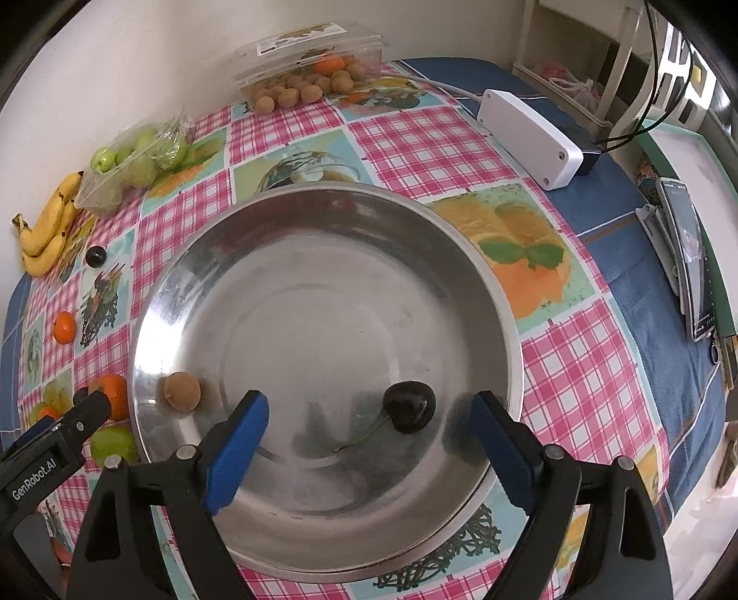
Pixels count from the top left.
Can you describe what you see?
I see a large round metal dish holding a dark cherry and a round brown fruit, with bananas, other fruit and clear plastic containers around it, and my gripper in the foreground.

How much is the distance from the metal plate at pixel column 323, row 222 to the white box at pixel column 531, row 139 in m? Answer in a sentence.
In the real scene, the metal plate at pixel column 323, row 222 and the white box at pixel column 531, row 139 are separated by 0.199m, point to point.

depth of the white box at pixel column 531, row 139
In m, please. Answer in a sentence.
Measured from the camera, the white box at pixel column 531, row 139 is 0.184m away.

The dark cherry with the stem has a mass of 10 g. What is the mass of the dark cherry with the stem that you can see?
The dark cherry with the stem has a mass of 10 g.

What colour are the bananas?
Yellow with dark tips

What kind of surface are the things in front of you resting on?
They are on a surface covered with a patterned cloth of checked squares and fruit pictures.

